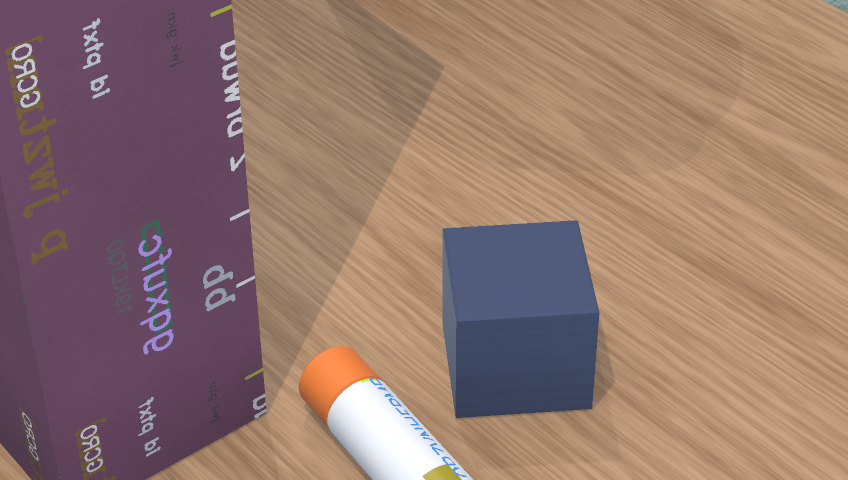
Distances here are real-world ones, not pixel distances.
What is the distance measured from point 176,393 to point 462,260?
75 mm

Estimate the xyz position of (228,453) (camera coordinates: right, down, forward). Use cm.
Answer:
(-4.7, 5.1, 44.5)

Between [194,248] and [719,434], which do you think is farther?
[719,434]

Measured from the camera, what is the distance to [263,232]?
1.664 ft

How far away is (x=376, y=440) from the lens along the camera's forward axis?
427 mm

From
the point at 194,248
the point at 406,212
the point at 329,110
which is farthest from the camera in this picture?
the point at 329,110

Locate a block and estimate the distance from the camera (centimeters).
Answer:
(519,318), 43.3 centimeters

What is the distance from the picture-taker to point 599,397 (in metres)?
0.46

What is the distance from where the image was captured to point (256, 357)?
44.1 cm

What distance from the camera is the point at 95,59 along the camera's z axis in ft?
1.19

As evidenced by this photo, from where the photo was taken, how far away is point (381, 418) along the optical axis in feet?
1.41

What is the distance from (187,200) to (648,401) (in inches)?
5.12

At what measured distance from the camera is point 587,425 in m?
0.45

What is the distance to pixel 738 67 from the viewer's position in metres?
0.56

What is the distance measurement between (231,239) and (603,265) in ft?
0.40

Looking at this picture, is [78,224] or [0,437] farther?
[0,437]

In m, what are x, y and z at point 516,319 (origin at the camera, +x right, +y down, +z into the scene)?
(0.021, 0.018, 0.433)

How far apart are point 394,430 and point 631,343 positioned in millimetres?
77
